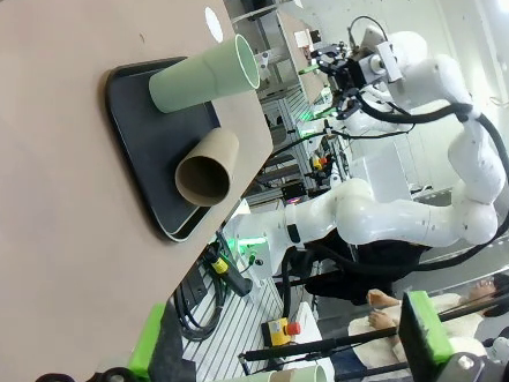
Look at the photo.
In pixel coordinates where y counts downward from the top row, which of the tan cup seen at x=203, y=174 or the pale mint-green tumbler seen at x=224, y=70 has the larger y value?
the tan cup

Compared with panning left, does panning the camera right carry less or more chance of the black tray seen at x=155, y=139 blocking the middle of the view?
less

In a NumPy image array indexed as img[row, col] with row 0 at the top, is the row index of the tan cup smaller than that of the pale mint-green tumbler?
no

